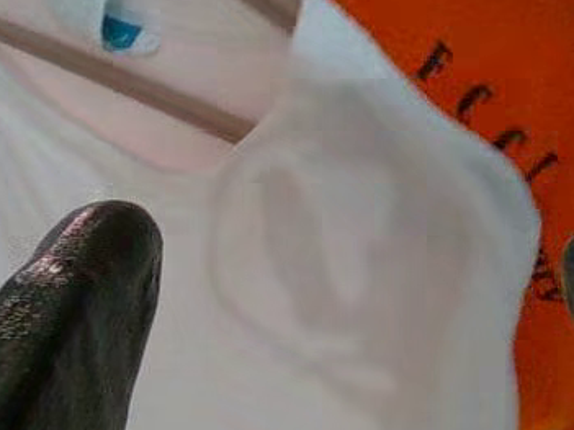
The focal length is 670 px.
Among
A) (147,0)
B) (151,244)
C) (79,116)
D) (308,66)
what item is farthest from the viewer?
(79,116)

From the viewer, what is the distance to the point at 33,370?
6.4 centimetres

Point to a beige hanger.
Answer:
[112,79]

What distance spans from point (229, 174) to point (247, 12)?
6.2cm

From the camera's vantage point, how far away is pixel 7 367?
0.210ft

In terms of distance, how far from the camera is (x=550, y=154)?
0.302m

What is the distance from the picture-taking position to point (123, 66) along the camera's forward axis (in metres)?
0.250

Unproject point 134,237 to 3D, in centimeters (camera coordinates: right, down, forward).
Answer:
(-2.1, 0.3, 9.2)

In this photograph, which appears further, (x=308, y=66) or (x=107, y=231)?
(x=308, y=66)

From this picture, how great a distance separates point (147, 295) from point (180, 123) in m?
0.172

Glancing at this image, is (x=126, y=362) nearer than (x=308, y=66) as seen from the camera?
Yes

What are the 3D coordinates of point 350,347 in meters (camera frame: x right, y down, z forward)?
(0.028, 0.057, 0.283)

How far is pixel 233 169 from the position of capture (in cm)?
24.6

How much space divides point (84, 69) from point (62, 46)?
1.2 centimetres

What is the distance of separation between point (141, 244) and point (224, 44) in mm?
150

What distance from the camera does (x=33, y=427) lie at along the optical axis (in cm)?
6.1

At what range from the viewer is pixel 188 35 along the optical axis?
9.18 inches

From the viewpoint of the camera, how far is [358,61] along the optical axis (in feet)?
0.604
